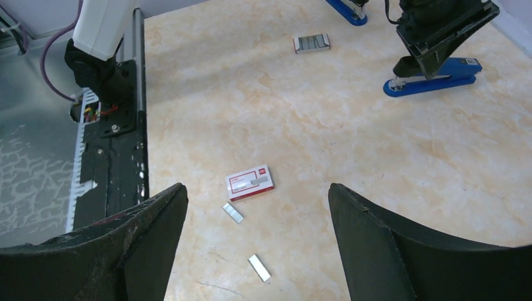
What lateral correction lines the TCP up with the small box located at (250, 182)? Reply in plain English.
I need to move sideways to line up with the small box located at (250, 182), and the move is 2.0 cm to the left.
